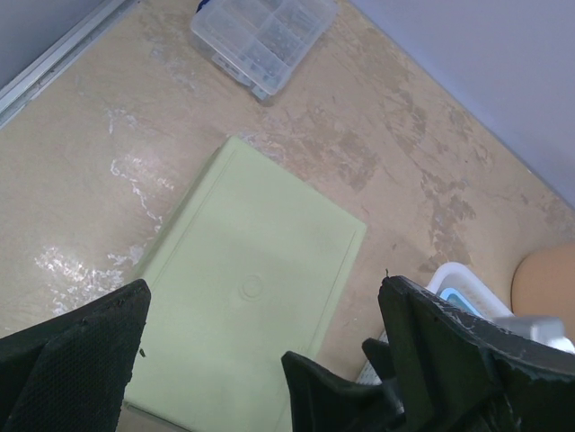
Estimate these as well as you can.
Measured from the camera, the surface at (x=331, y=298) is 41.2 centimeters away.
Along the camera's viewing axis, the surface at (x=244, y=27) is 50.4 centimeters out.
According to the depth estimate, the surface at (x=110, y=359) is 11.3 centimeters from the camera.
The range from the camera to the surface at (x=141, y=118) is 45.7 centimeters.
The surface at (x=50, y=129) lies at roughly 41.4 centimeters from the camera.
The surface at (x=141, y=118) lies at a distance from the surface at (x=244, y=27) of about 18.1 centimeters.
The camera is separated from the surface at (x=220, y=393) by 34.3 centimeters.
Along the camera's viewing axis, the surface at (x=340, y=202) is 54.7 centimeters out.
